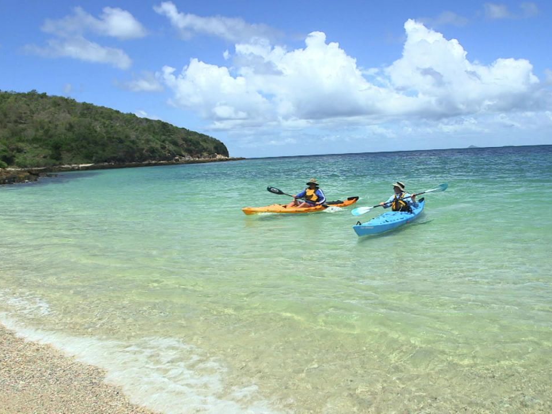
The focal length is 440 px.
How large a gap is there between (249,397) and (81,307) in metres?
3.57

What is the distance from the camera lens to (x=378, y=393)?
3.81 meters

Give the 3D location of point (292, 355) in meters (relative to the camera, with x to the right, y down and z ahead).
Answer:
(0.18, 1.57, 4.60)

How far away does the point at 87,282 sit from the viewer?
7702 millimetres

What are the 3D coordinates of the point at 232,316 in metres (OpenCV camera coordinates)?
(-0.58, 1.46, 5.82)

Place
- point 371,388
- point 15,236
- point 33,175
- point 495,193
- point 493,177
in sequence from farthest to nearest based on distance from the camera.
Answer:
1. point 33,175
2. point 493,177
3. point 495,193
4. point 15,236
5. point 371,388

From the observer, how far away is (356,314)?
574cm

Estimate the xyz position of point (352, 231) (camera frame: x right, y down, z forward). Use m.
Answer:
(2.19, 0.70, 12.40)

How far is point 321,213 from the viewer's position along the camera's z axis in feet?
52.7

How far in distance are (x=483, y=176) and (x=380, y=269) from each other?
2711 centimetres

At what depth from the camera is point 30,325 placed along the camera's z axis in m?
5.57

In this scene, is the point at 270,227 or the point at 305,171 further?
the point at 305,171

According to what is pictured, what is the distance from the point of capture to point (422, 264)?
8.38 m

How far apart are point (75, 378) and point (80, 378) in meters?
0.05

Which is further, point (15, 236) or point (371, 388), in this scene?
point (15, 236)

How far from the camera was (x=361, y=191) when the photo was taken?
26.3 metres

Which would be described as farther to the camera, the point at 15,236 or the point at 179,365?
the point at 15,236

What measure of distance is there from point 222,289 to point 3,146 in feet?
263

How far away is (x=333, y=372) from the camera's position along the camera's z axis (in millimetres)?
4191

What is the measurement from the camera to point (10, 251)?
418 inches

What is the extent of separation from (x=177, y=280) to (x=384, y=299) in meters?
3.58

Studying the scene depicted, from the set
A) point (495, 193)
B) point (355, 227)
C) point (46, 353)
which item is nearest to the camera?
point (46, 353)

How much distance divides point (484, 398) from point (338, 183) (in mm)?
30984
